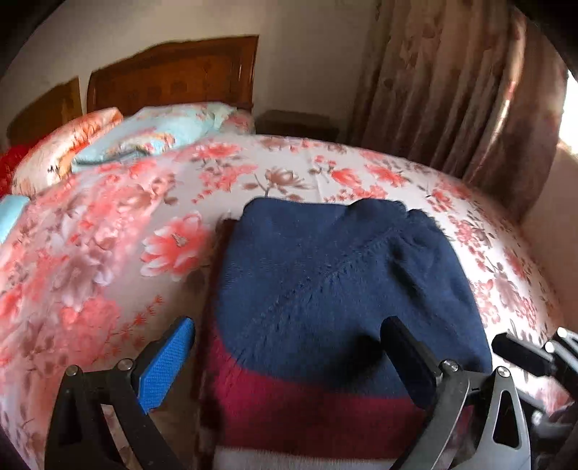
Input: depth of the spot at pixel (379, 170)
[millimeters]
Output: Depth: 357 millimetres.
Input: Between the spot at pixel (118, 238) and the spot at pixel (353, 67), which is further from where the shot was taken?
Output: That's the spot at pixel (353, 67).
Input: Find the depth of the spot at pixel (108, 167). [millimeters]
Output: 296 millimetres from the camera.
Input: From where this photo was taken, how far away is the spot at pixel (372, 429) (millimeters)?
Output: I'd say 79 millimetres.
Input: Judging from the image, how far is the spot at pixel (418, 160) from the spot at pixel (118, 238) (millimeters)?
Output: Roughly 967 millimetres.
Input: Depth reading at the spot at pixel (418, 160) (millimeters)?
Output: 736 millimetres.
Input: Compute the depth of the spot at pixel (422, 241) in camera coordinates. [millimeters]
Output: 162 millimetres from the camera.
